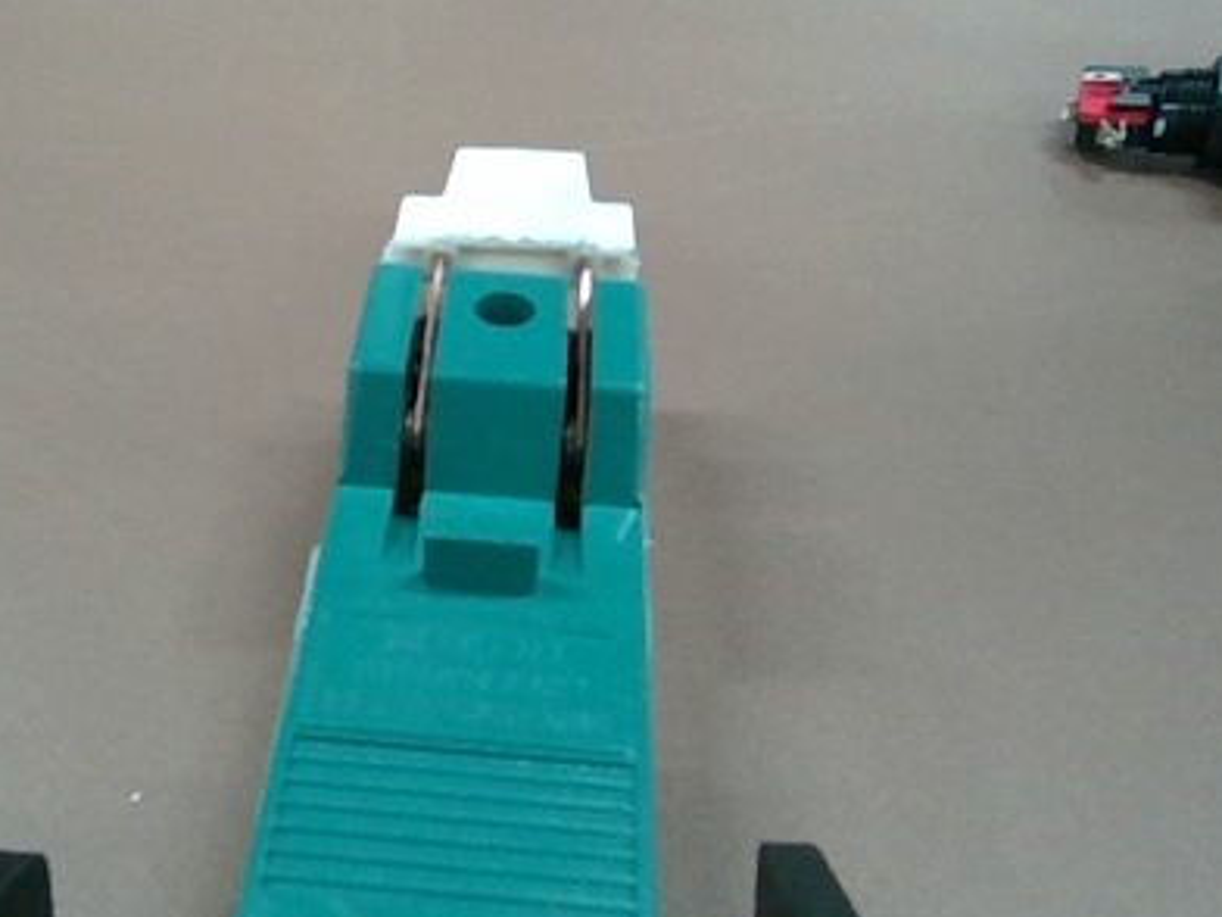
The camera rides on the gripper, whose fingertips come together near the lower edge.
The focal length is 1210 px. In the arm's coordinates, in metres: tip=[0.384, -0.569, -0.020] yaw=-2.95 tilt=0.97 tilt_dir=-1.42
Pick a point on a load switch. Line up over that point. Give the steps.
Load switch: pixel (459, 722)
Spot straight below the gripper: (401, 910)
Gap right in the image ≈ 0.007 m
Gap up in the image ≈ 0.001 m
Image right, in the arm's axes = (cos(yaw), sin(yaw)) = (cos(-2.95), sin(-2.95)) = (-0.982, -0.190)
Image up, in the arm's axes = (-sin(yaw), cos(yaw)) = (0.190, -0.982)
Move = gap right × image right + gap up × image up = 0.007 × (-0.982, -0.190) + 0.001 × (0.190, -0.982) = (-0.007, -0.002) m
Goal = tip + move = (0.384, -0.569) + (-0.007, -0.002) = (0.377, -0.571) m
Length of the move = √((-0.007)² + (-0.002)²) = 0.007 m
Lined up before moving (within 0.02 m)? 0.007 < 0.02, so yes
